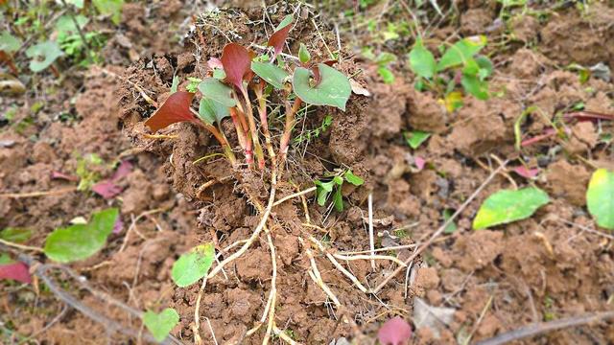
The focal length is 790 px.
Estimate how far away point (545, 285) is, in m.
0.654
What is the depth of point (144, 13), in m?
0.734
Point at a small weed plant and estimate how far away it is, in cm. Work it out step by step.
Position in the image: (453, 70)
Opposite edges: (410, 66), (491, 74)
Span in pixels = sqrt((491 - 410)^2 + (74 - 66)^2) = 81 px
Actual span ≈ 7.6 cm
Distance from the camera = focal length * actual span / span in pixels = 790 * 7.6 / 81 = 74.1 cm
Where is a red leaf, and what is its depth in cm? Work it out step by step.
Position in the image: (172, 111)
Opposite edges: (149, 126), (193, 97)
Span in pixels = sqrt((193 - 149)^2 + (126 - 97)^2) = 53 px
Actual span ≈ 3.5 cm
Distance from the camera = focal length * actual span / span in pixels = 790 * 3.5 / 53 = 52.2 cm
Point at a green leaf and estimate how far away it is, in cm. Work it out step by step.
Position in the image: (509, 207)
Opposite edges: (473, 219), (546, 194)
Span in pixels = sqrt((546 - 473)^2 + (219 - 194)^2) = 77 px
Actual span ≈ 6.6 cm
Distance from the camera = focal length * actual span / span in pixels = 790 * 6.6 / 77 = 67.7 cm
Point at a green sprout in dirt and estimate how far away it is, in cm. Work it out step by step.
Position in the image: (252, 96)
Opposite edges: (147, 125), (346, 77)
Span in pixels = sqrt((346 - 147)^2 + (125 - 77)^2) = 205 px
Actual span ≈ 13.7 cm
Distance from the camera = focal length * actual span / span in pixels = 790 * 13.7 / 205 = 52.8 cm
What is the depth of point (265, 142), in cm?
54.2
